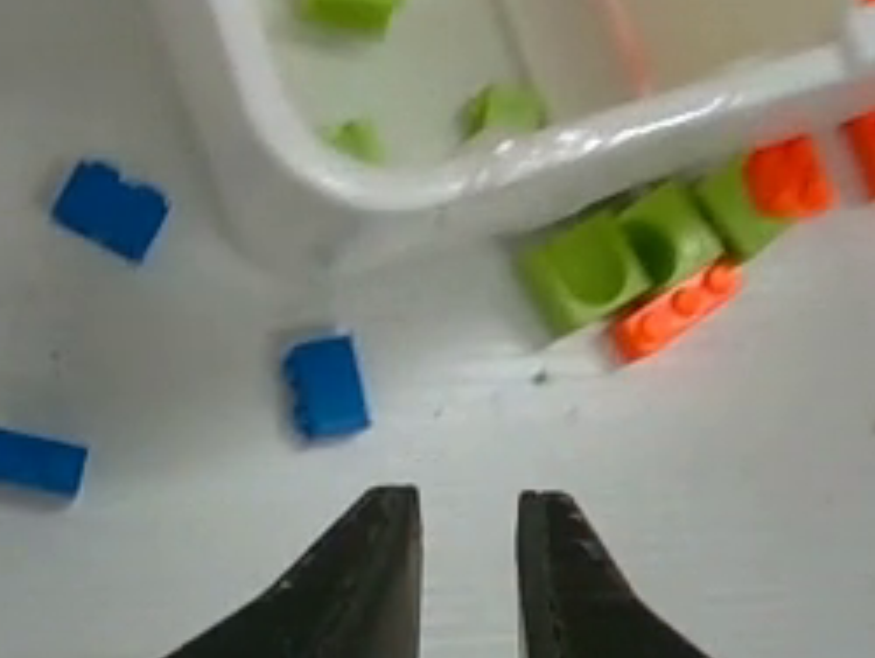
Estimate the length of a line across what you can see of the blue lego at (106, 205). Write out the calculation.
True size ≈ 1.6 cm
Endpoints: (68, 185), (160, 234)
Size in pixels = √((160 - 68)² + (234 - 185)²) = 104 px
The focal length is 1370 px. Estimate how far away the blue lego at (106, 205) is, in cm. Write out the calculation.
Depth = focal length · true size / size in pixels = 1370 · 1.6 / 104 = 21.1 cm
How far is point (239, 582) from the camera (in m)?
0.220
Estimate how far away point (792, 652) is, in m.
0.251
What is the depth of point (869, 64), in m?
0.168
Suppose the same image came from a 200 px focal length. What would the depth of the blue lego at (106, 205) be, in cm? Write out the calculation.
Depth = focal length · true size / size in pixels = 200 · 1.6 / 104 = 3.1 cm
